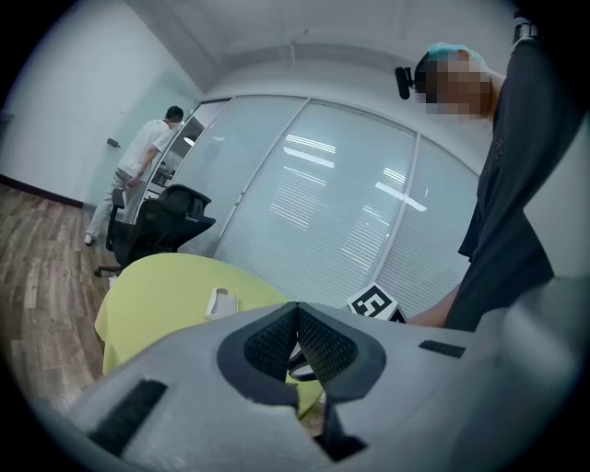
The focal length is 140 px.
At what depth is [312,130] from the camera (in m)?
1.026

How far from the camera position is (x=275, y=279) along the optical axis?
2.913 feet

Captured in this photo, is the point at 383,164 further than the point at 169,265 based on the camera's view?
Yes

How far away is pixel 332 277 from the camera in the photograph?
818 mm

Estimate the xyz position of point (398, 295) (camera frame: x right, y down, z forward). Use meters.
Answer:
(0.655, 0.383, 0.705)

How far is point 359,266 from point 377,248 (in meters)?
0.161

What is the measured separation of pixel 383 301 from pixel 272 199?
0.935 meters

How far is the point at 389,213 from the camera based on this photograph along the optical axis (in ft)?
2.635

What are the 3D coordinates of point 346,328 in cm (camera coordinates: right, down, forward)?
(2.8, 5.0, 6.2)

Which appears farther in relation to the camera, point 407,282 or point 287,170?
point 287,170

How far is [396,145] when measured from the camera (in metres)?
0.858

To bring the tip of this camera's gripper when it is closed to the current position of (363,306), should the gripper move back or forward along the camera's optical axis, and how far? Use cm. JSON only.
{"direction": "forward", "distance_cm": 7.8}

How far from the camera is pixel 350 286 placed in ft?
2.576

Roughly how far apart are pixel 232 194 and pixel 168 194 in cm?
53.0

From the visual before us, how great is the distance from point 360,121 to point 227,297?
5.191ft

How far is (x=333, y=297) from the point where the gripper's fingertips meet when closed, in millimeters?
799

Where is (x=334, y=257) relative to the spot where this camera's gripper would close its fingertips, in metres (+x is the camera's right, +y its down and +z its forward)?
(0.242, 0.092, 0.725)

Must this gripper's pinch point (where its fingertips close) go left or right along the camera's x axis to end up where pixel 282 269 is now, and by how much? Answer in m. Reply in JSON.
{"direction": "left", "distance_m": 0.082}

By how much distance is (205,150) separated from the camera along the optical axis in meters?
1.267

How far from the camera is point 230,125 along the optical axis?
1258 millimetres

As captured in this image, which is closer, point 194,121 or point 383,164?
point 383,164

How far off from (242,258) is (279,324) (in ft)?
3.155

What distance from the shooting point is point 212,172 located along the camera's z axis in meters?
1.171

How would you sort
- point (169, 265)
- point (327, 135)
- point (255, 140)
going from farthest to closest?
point (255, 140) → point (327, 135) → point (169, 265)

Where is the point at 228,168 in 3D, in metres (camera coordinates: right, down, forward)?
(-0.601, -0.607, 1.134)

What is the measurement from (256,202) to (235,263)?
1.577 feet

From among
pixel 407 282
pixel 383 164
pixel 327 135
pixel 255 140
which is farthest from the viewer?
pixel 255 140
